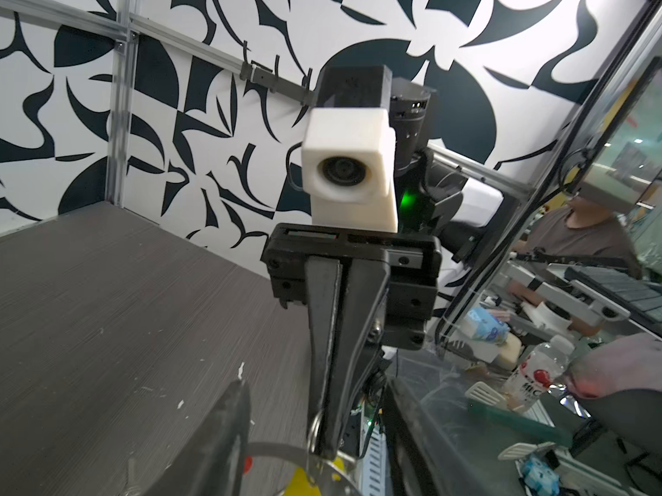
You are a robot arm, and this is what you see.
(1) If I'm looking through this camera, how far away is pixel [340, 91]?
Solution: 11.3 centimeters
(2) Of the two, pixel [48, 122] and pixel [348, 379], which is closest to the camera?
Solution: Pixel [348, 379]
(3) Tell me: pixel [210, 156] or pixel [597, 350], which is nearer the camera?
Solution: Pixel [210, 156]
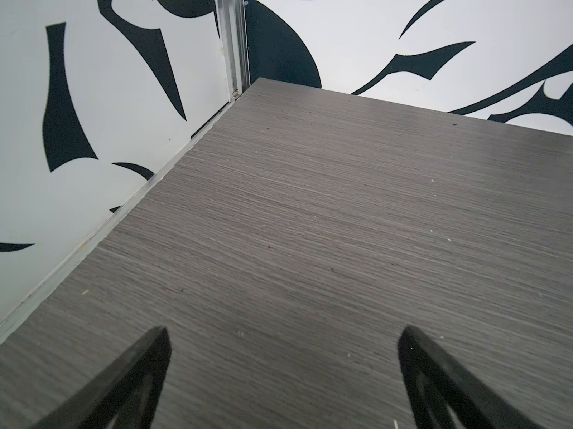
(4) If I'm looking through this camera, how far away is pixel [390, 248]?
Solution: 20.9 centimeters
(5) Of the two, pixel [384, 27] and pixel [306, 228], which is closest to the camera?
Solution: Pixel [306, 228]
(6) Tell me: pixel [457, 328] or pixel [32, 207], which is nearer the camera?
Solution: Pixel [457, 328]
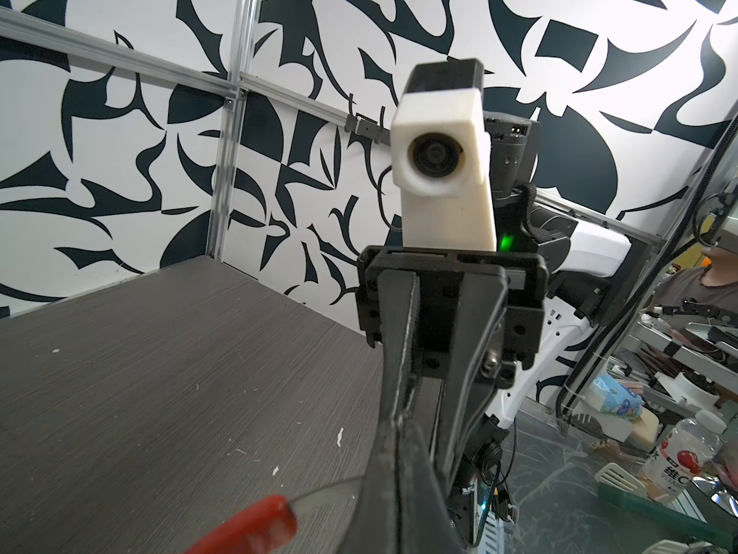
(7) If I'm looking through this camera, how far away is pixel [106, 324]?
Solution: 60.4 centimeters
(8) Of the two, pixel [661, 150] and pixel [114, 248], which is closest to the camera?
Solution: Pixel [661, 150]
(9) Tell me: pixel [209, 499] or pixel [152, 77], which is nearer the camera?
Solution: Pixel [209, 499]
